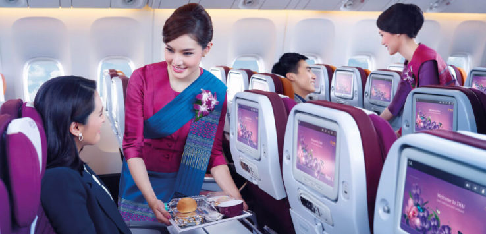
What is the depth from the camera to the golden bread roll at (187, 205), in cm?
160.2
